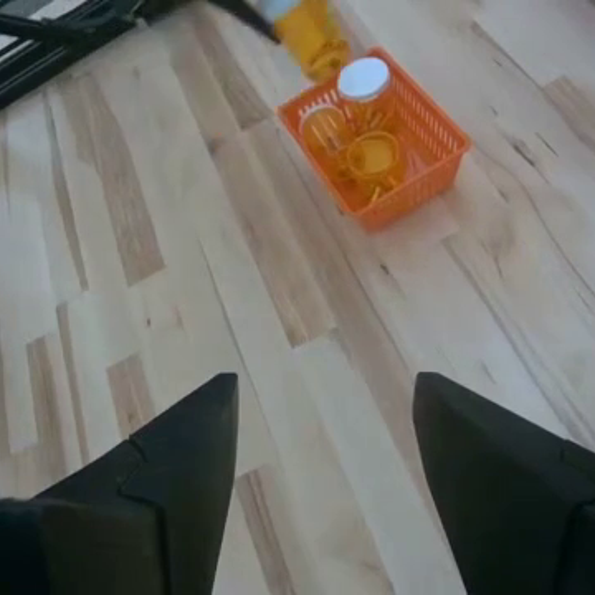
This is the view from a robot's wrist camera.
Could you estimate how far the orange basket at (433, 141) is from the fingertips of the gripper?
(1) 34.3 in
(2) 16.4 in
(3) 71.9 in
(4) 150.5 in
2
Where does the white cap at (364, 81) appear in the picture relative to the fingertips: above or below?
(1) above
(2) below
1
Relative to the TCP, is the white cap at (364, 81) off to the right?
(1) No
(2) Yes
2
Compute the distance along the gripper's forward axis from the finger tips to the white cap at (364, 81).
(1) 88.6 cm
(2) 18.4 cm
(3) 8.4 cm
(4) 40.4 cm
4
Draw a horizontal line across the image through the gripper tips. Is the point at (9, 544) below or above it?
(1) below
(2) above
1
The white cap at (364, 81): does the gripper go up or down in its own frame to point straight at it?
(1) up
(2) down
1
